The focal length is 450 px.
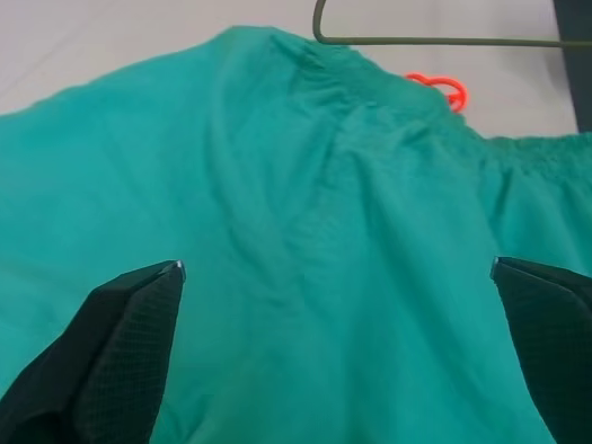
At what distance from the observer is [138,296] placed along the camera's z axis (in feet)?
0.260

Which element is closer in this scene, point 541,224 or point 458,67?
point 541,224

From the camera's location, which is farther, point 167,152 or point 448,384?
point 167,152

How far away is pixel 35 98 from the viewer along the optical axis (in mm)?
279

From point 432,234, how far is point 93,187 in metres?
0.171

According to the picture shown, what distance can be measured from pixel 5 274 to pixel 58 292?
0.085ft

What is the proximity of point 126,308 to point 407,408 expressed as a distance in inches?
5.21

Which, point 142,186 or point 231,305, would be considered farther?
point 142,186

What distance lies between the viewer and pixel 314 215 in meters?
0.216

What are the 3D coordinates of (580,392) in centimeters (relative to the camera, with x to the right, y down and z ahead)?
(4.7, 2.8, 7.1)

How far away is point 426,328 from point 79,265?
15.5cm

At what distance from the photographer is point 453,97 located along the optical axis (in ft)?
0.930

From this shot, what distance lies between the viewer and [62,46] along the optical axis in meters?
0.318

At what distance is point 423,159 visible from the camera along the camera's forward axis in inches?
9.32

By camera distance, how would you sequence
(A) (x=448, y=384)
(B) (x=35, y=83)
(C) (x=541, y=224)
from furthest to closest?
(B) (x=35, y=83)
(C) (x=541, y=224)
(A) (x=448, y=384)

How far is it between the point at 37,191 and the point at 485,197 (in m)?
0.232

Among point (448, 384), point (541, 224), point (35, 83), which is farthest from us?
point (35, 83)

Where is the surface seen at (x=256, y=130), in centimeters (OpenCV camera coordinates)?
(-2.2, -5.2, 25.4)

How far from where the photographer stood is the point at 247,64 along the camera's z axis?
27.3 centimetres

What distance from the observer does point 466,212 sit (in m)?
0.214

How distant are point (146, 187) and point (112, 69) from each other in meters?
0.123

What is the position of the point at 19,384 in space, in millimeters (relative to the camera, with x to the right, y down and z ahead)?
(-39, 23, 62)

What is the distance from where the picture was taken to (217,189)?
22.3 cm
